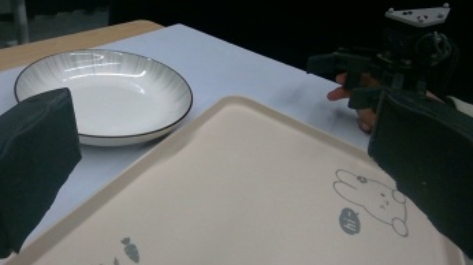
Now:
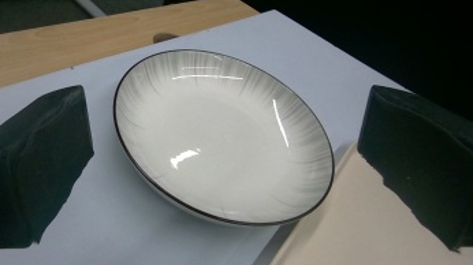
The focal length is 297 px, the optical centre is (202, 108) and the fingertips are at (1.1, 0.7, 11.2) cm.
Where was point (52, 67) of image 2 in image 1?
out of view
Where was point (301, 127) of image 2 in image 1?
[175, 91]
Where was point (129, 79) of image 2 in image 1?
[31, 71]
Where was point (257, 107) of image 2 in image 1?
[147, 83]
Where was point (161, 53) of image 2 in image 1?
[60, 53]
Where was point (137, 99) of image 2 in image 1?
[38, 82]
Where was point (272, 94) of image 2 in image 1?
[155, 73]
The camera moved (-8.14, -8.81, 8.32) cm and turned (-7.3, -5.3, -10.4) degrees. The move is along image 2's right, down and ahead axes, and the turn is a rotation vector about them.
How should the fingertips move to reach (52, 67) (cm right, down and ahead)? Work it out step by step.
Match in image 1: out of view, so can't triangulate
Estimated depth: about 29.5 cm
Right of the camera = (x - centre x) * depth / focal length = (52 - 202) * 29.5 / 297 = -14.9 cm
Down from the camera = (y - centre y) * depth / focal length = (67 - 108) * 29.5 / 297 = -4.1 cm
From the fingertips = (right, down, depth) - fingertips = (-14.9, -4.1, 29.5) - (1.1, 0.7, 11.2) = (-16.0, -4.8, 18.3) cm
Between the fingers? no
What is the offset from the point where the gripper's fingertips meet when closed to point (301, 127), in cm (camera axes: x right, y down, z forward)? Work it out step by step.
Match in image 1: (175, 91)
Lens distortion: small
With the camera's turn undone = (175, 91) rotated by (7.3, 5.3, 10.4) degrees = (209, 51)
Shift in x = 209 - 301 = -92 px
Pixels from centre = 209 - 202 = 7 px
Depth = (focal length * move right - pixels from centre * move ahead) / shift = (297 * (-8.14) - 7 * 8.32) / (-92) = (-2417.58 - 58.24) / (-92) = -2475.82 / (-92) = 26.9 cm
Right of the camera = (x - centre x) * depth / focal length = (301 - 202) * 26.9 / 297 = 9.0 cm
Down from the camera = (y - centre y) * depth / focal length = (127 - 108) * 26.9 / 297 = 1.7 cm
From the fingertips = (right, down, depth) - fingertips = (9.0, 1.7, 26.9) - (1.1, 0.7, 11.2) = (7.9, 1.0, 15.7) cm
Between the fingers? no
